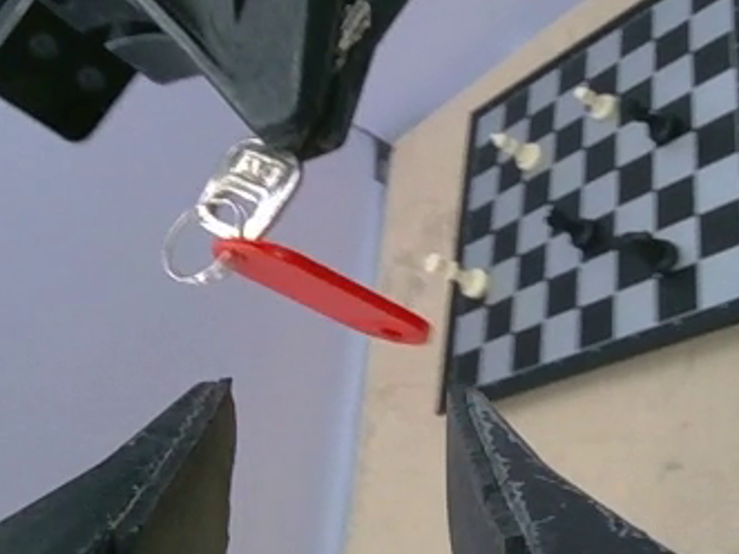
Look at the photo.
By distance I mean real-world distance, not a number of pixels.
[INFO] the point at (30, 224) ↔ the point at (204, 291) distance: 17.4cm
[INFO] the point at (204, 291) distance from viewpoint: 94.1cm
[INFO] shallower of the point at (617, 52) and the point at (726, 291): the point at (726, 291)
